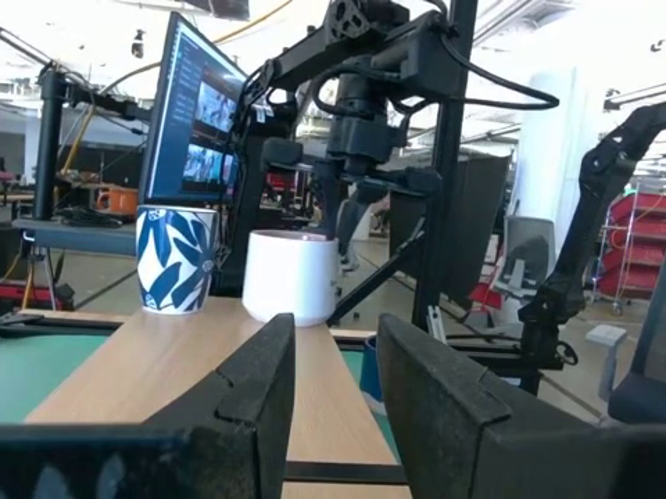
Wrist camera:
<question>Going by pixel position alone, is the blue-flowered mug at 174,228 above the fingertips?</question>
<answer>Yes.</answer>
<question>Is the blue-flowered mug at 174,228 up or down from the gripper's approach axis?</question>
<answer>Down.</answer>
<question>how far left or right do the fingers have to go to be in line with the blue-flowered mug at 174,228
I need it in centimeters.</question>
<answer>13.0 centimeters left.</answer>
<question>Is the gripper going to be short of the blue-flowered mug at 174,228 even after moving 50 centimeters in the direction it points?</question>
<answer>No.</answer>
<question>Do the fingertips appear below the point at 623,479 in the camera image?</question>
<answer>No.</answer>
